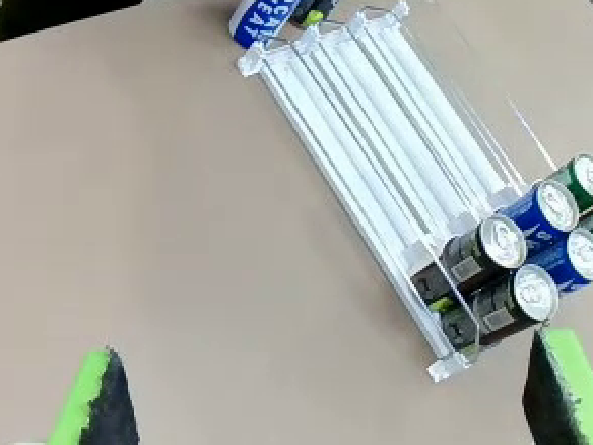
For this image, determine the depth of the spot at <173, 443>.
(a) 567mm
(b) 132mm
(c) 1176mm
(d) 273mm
a
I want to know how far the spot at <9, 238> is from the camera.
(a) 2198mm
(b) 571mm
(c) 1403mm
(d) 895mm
b
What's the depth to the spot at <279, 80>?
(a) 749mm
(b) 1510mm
a
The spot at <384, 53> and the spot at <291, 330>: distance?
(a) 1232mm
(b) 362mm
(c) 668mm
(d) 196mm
b
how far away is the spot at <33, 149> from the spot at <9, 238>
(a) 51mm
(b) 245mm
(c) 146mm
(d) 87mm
d
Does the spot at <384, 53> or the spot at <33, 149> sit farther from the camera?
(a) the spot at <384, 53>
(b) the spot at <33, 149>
a
